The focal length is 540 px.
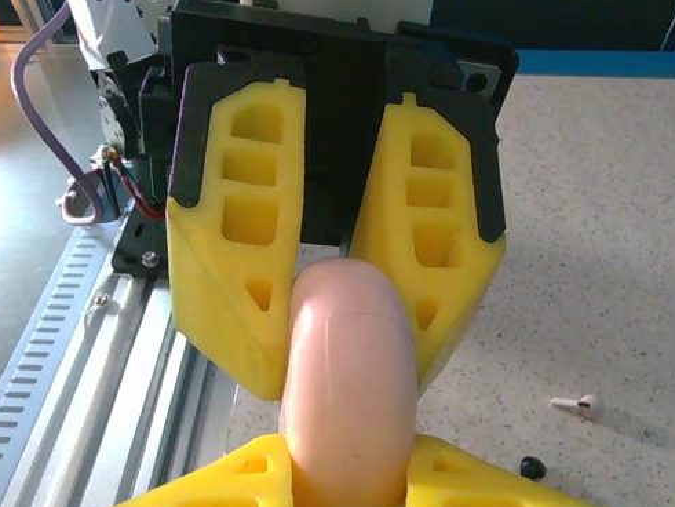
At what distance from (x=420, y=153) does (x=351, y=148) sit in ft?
0.112

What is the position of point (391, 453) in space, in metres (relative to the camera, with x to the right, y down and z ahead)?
(0.008, 0.029, 0.078)

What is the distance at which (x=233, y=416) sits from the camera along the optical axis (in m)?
0.362

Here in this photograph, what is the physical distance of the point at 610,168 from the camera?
538 mm

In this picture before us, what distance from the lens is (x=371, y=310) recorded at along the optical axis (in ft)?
0.277

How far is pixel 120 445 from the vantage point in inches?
13.79

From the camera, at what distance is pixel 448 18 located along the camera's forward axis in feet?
2.298

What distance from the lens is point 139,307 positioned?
42.7 centimetres

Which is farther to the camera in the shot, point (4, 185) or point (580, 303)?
point (4, 185)

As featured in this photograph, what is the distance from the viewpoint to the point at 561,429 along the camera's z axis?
35.5cm

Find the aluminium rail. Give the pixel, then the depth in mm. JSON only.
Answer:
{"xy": [105, 372], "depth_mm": 386}

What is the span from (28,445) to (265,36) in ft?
1.110

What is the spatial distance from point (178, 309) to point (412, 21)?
102 millimetres

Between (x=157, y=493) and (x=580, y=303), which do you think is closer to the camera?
(x=157, y=493)

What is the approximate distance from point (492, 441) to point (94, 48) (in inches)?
14.89

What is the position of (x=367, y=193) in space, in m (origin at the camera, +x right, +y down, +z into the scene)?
(0.007, -0.014, 0.127)

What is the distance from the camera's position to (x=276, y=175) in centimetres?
10.9

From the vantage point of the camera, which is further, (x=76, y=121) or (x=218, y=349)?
(x=76, y=121)
